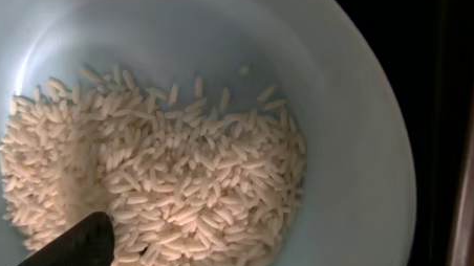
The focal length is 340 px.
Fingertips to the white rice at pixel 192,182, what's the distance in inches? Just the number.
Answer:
0.6
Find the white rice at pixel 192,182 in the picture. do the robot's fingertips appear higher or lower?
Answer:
lower
